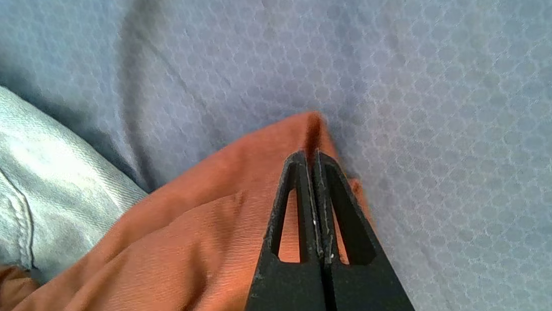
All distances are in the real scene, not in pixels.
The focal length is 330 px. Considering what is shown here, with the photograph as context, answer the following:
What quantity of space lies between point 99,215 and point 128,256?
0.06m

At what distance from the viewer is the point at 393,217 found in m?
0.16

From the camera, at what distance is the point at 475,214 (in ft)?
0.48

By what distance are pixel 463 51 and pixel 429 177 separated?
2.18 inches

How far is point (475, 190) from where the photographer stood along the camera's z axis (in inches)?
5.64

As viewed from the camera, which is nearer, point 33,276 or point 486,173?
point 486,173

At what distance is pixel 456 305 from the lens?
162 millimetres

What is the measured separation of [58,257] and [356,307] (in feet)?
0.71

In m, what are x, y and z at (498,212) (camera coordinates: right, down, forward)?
(0.100, 0.026, 0.143)

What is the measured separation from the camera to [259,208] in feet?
0.48

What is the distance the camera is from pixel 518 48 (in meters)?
0.13

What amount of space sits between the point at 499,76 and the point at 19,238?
0.966ft

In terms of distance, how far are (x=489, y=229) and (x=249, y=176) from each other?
0.374 feet

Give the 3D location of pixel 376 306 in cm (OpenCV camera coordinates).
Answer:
(2.2, 3.3, 6.9)

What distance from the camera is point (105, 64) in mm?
191

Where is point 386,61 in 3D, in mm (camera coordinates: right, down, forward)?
(48, -41, 141)

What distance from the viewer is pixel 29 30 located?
0.655ft

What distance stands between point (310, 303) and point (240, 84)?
120 mm

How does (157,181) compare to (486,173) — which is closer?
(486,173)

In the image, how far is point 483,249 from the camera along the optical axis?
0.15m
